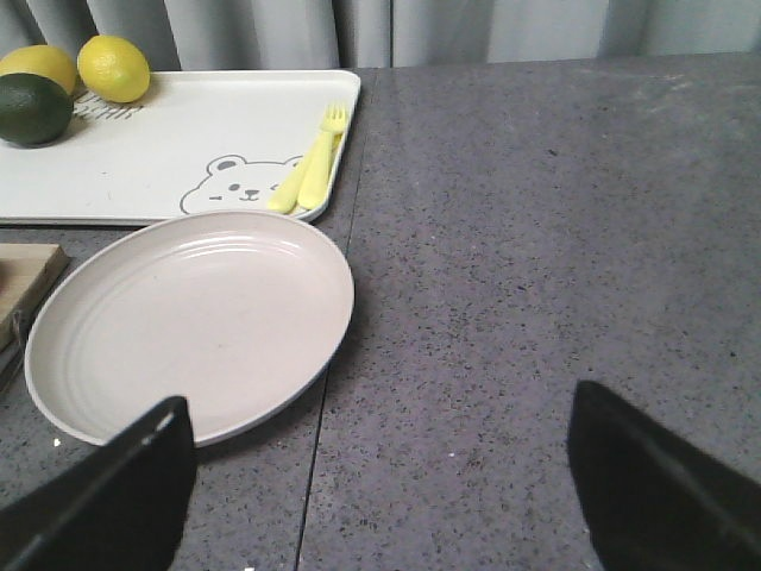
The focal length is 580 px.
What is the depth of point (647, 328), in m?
0.36
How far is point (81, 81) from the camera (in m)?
0.67
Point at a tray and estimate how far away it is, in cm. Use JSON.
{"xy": [207, 133], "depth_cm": 58.1}
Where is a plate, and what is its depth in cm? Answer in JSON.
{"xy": [220, 309], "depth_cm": 40.0}
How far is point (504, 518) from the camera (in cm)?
28.1
